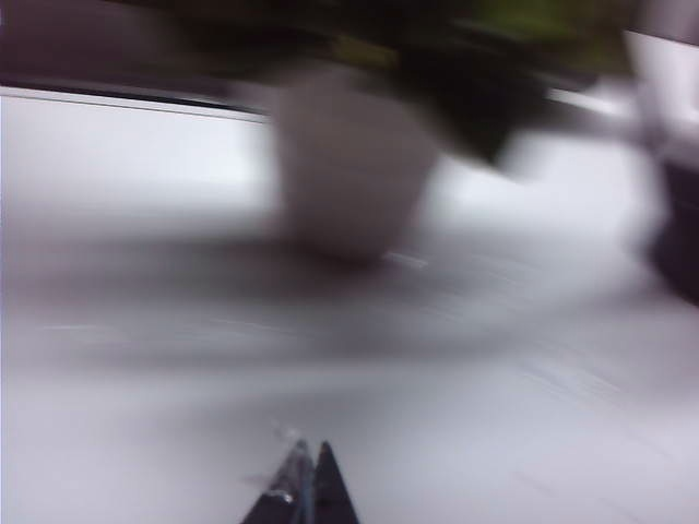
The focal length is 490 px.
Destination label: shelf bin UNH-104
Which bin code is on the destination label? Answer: UNH-104
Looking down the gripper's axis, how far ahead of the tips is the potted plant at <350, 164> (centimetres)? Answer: About 20.5 cm
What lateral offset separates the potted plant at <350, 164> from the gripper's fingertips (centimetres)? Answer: Right: 0.2 cm
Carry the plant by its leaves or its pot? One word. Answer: Pot
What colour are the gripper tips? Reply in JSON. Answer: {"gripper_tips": "black"}
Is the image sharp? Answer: No, most of the scene is smeared by strong motion blur.
